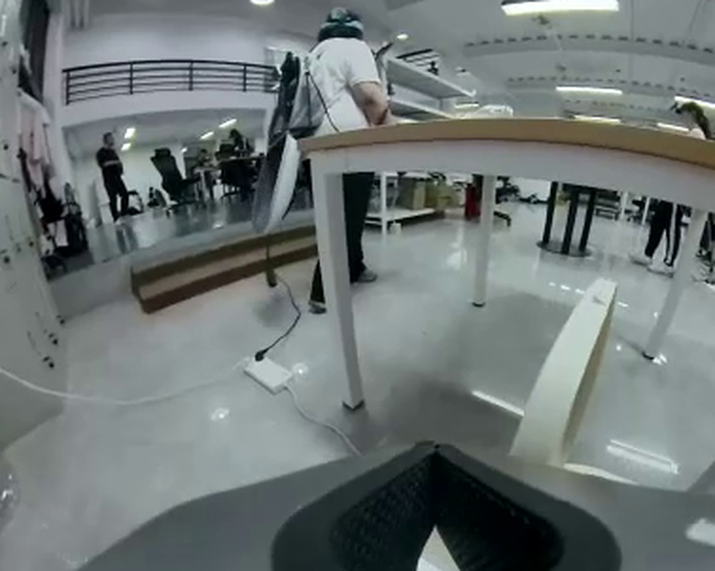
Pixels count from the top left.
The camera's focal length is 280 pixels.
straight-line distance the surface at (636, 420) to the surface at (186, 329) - 2024 mm.
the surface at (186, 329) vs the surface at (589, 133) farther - The surface at (186, 329).
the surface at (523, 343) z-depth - 1064 mm.
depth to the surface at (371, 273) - 1912 mm.
